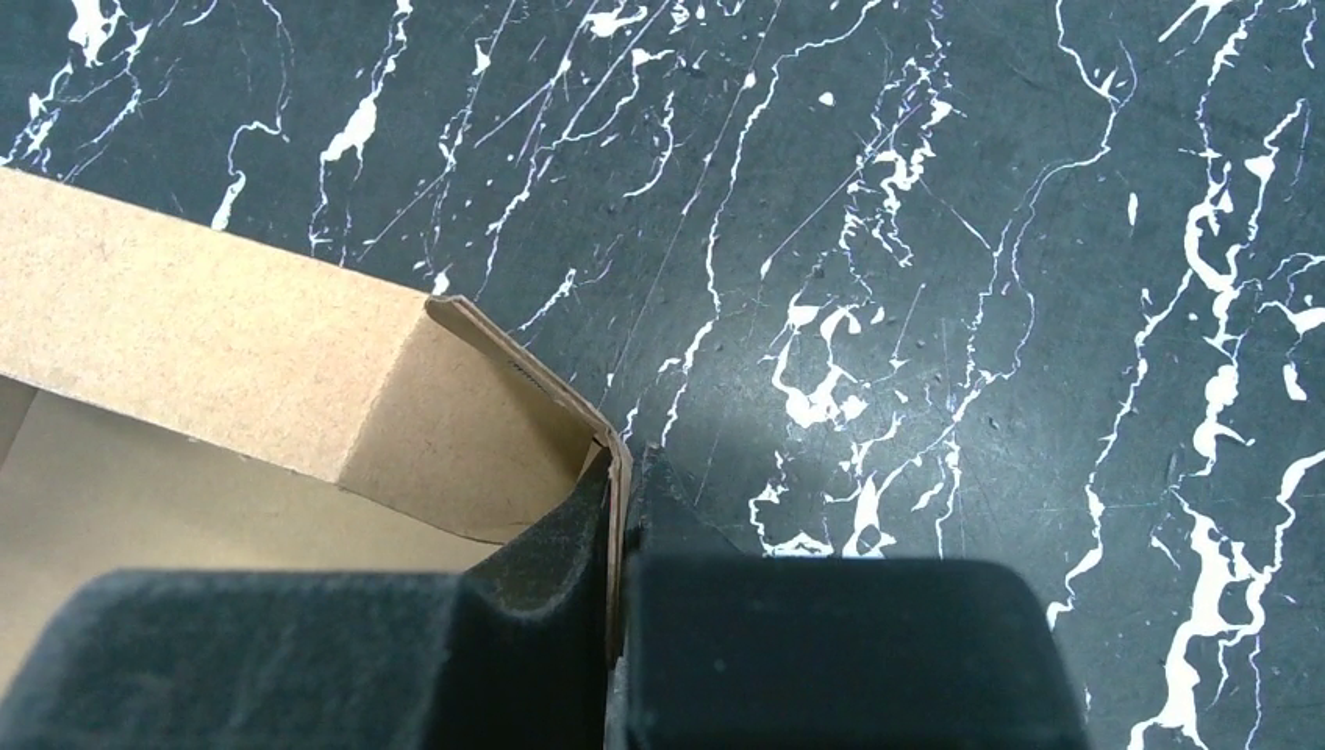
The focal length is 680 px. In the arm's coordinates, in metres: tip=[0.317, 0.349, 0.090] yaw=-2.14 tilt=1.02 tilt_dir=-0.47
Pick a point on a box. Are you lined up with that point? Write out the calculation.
Box: at (274, 413)
Spot straight below the gripper: (672, 466)
Offset right in the image: about -0.045 m
Offset up in the image: about 0.007 m
Image right, in the arm's axes = (cos(yaw), sin(yaw)) = (cos(-2.14), sin(-2.14)) = (-0.539, -0.842)
Image up, in the arm's axes = (-sin(yaw), cos(yaw)) = (0.842, -0.539)
Move = offset right * image right + offset up * image up = -0.045 * (-0.539, -0.842) + 0.007 * (0.842, -0.539) = (0.030, 0.034) m
Target = tip + move = (0.317, 0.349) + (0.030, 0.034) = (0.347, 0.383) m
Distance to move = sqrt(0.030^2 + 0.034^2) = 0.045 m
Lined up (within 0.02 m)? 0.045 >= 0.02, so no
